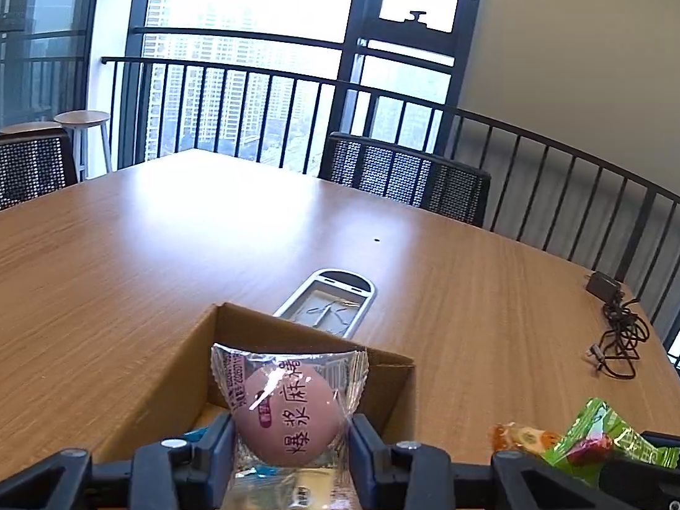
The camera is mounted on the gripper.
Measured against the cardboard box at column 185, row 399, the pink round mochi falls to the right in the image.
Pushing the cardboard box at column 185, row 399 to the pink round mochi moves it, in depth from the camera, closer
